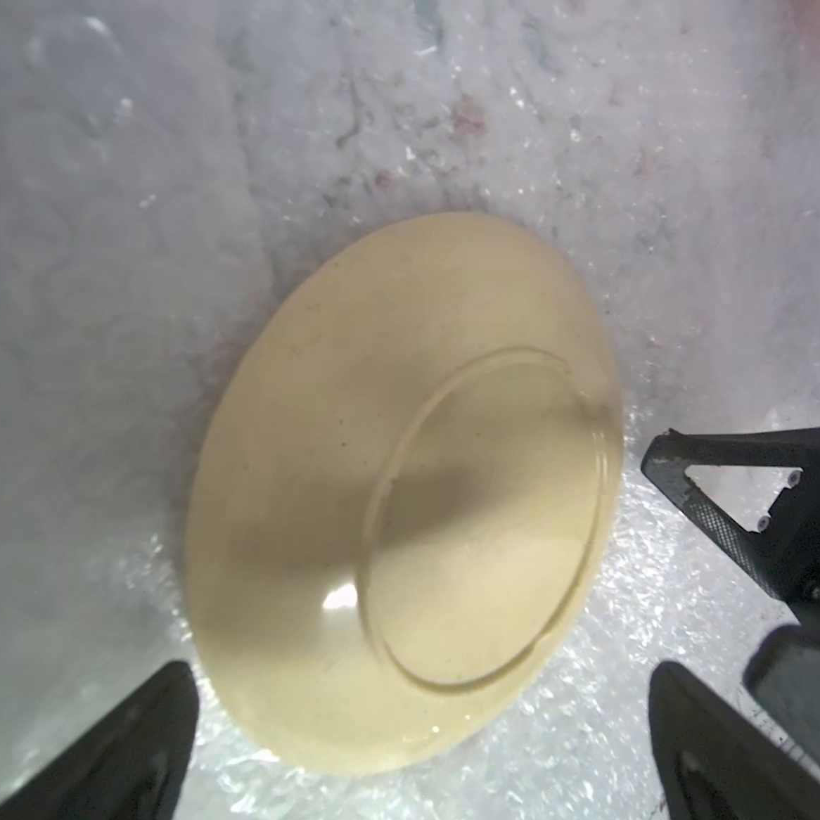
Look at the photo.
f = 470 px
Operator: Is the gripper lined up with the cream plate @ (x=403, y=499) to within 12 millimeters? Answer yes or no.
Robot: No.
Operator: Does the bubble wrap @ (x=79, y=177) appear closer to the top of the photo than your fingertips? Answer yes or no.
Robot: Yes.
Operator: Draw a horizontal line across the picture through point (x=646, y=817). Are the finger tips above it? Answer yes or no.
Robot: Yes.
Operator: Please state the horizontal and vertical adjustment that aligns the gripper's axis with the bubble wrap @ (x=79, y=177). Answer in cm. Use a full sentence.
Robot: The alignment correction needed for the bubble wrap @ (x=79, y=177) in the gripper frame is 6.0 centimeters left and 8.6 centimeters up.
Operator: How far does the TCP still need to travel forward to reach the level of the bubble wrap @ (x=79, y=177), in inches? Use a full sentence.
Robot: The along-axis distance from the fingertips to the bubble wrap @ (x=79, y=177) works out to 1.1 inches.
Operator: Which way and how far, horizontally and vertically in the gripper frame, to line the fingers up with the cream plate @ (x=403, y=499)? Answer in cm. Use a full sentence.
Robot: To line the gripper up with the cream plate @ (x=403, y=499) in its own frame, it should move 0.8 centimeters left and 2.2 centimeters up.
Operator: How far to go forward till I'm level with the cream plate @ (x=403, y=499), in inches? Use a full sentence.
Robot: The fingertips would draw even with the cream plate @ (x=403, y=499) after a forward move of 1.1 inches.
